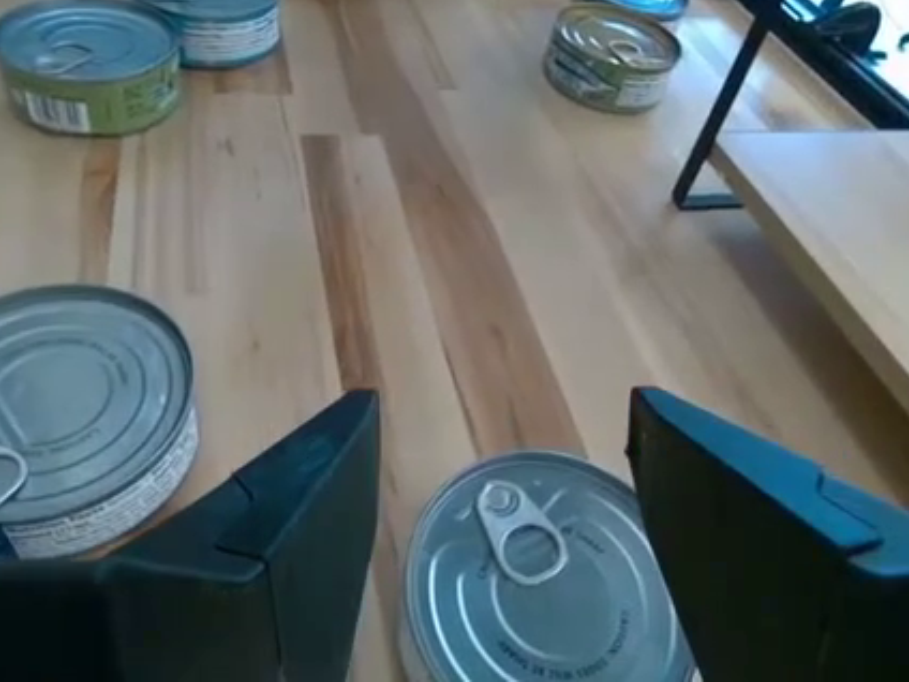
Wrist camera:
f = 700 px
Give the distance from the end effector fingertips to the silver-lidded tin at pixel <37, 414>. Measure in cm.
about 16.5 centimetres

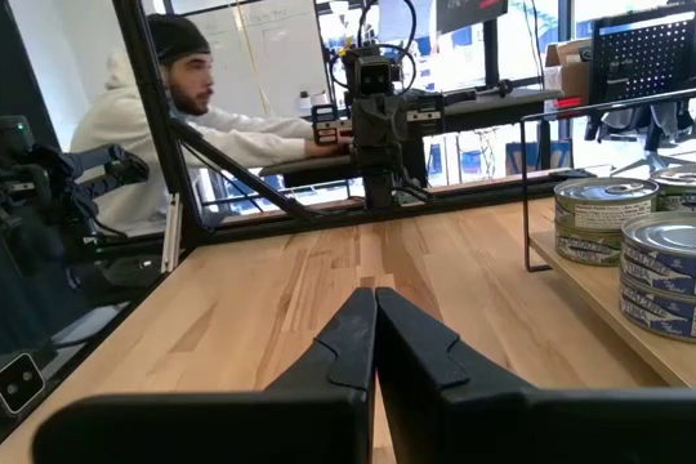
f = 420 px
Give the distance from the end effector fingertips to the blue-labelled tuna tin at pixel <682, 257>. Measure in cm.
about 25.9 centimetres

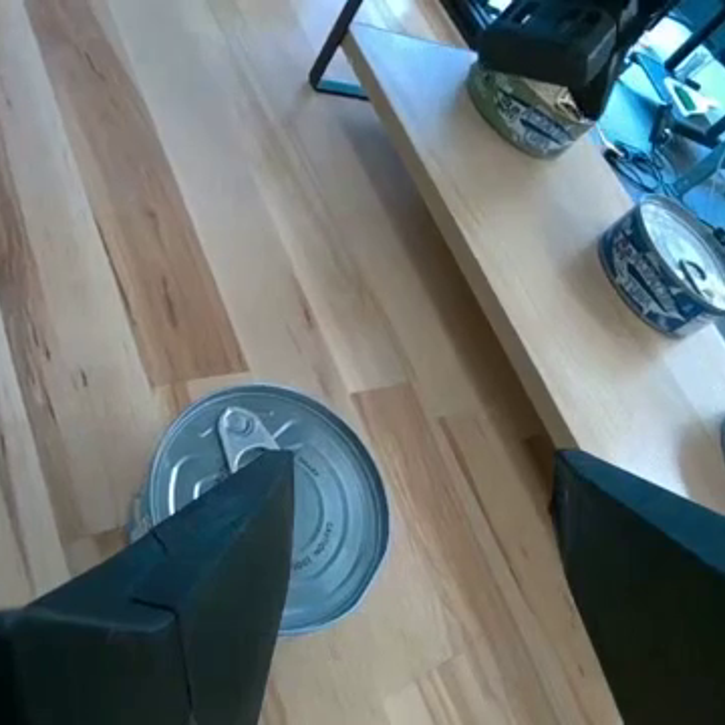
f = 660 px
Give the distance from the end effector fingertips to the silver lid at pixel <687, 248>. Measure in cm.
about 34.4 centimetres

